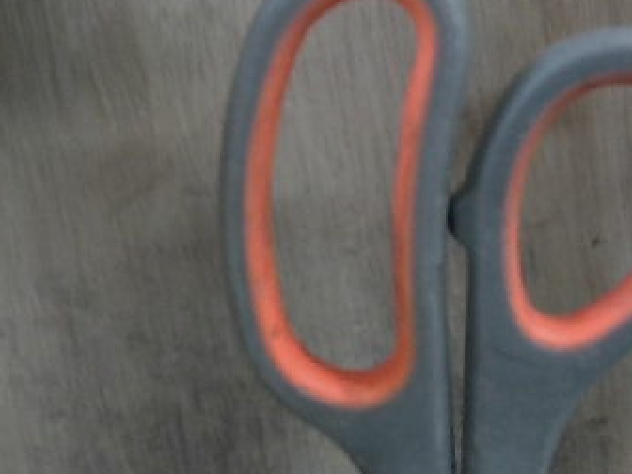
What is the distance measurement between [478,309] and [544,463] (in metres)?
0.028

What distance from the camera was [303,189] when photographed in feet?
0.616

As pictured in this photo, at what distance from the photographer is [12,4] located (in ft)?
0.604

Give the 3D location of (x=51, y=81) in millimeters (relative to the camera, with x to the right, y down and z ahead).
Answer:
(-54, -32, 186)

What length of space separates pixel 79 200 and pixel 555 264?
0.104 meters

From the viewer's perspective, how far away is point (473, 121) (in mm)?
183

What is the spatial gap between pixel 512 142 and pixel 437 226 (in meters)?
0.017

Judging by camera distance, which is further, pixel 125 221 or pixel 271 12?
pixel 125 221

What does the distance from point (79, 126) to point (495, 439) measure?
108 mm

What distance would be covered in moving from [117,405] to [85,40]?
0.079m

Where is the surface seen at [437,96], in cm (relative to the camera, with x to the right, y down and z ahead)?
(1.8, -2.1, 12.8)

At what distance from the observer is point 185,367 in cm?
19.6

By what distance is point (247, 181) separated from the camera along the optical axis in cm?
13.3

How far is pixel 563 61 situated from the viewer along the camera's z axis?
0.125 m

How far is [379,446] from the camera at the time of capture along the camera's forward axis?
13.6cm

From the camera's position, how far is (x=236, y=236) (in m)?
0.135

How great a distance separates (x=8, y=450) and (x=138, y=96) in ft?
0.276

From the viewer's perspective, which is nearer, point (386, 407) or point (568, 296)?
point (386, 407)

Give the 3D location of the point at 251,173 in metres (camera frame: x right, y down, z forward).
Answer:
(-0.010, -0.009, 0.133)

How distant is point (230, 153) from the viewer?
13.3 centimetres

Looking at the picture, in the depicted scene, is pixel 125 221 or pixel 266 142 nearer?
pixel 266 142
